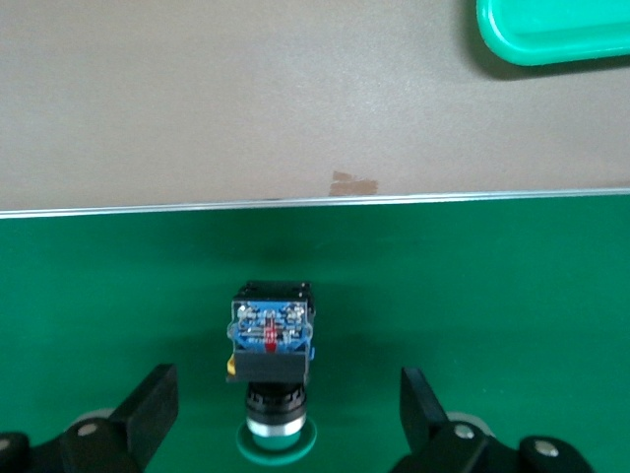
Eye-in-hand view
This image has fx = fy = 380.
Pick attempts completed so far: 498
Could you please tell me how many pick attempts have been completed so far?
So far, 498 pick attempts have been completed.
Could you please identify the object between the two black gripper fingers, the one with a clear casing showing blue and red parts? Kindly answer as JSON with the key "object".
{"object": "push button switch"}
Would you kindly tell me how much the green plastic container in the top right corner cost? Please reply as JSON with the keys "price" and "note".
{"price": null, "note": "I'm sorry, but the photo can't show what the container cost."}
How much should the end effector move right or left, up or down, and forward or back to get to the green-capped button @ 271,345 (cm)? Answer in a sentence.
The displacement from the fingertips to the green-capped button @ 271,345 in the end-effector frame is 0.7 cm to the left, 2.2 cm up and 1.8 cm back.
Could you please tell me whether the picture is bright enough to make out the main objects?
Yes, the lighting is bright enough to make out the main objects clearly.
